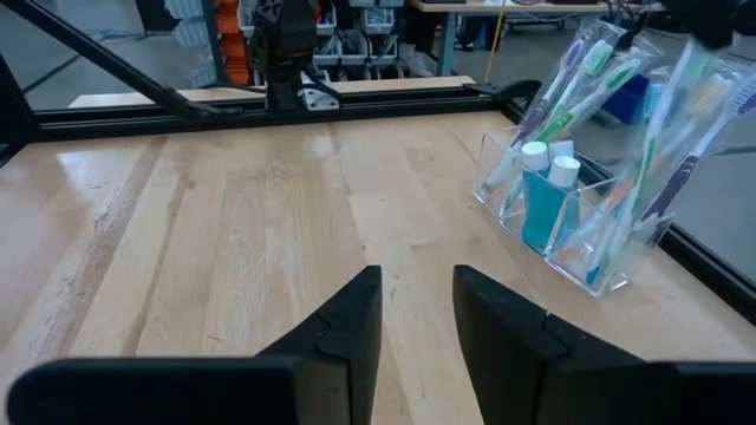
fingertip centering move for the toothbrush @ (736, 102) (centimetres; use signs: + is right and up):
(23.5, 3.7)
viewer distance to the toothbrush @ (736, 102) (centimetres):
26.2
